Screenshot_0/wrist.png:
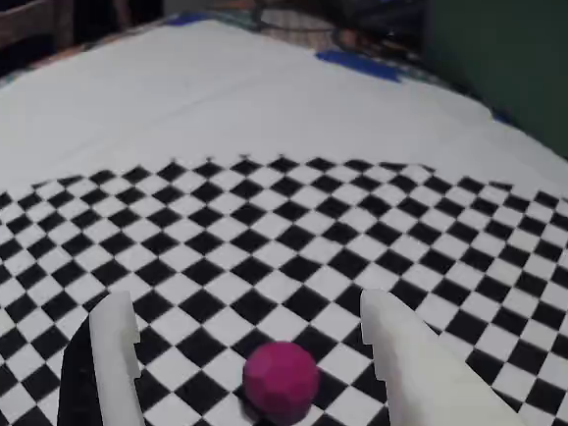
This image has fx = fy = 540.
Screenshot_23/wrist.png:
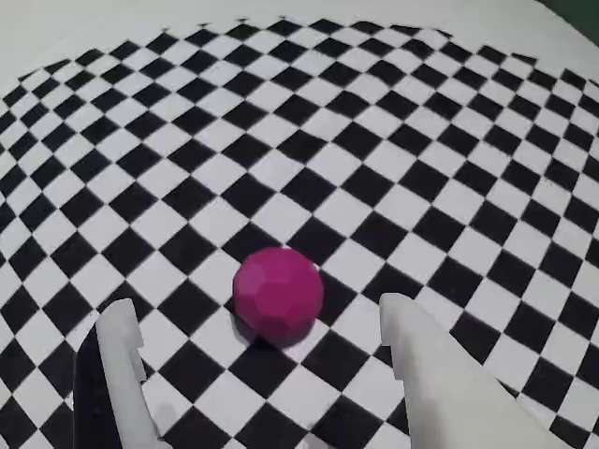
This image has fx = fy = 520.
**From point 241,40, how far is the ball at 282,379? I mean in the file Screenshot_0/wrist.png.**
52.8 cm.

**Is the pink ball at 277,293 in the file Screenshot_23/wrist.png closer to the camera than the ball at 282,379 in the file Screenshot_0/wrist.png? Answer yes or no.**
Yes.

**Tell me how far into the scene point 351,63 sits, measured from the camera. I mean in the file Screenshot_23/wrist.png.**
30.3 cm.

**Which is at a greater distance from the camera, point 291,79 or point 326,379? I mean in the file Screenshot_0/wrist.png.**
Point 291,79.

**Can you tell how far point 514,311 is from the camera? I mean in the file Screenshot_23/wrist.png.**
20.8 cm.

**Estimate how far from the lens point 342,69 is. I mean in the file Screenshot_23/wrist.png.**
29.8 cm.

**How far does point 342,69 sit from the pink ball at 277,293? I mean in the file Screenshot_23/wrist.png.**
17.1 cm.

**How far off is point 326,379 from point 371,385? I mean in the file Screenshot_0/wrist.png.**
2.2 cm.

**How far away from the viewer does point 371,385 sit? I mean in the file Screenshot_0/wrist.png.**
24.5 cm.

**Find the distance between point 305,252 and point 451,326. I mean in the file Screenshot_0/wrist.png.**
9.9 cm.

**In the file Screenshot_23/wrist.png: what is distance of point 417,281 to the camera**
21.5 cm.

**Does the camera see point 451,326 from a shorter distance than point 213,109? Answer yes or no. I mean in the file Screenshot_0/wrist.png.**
Yes.

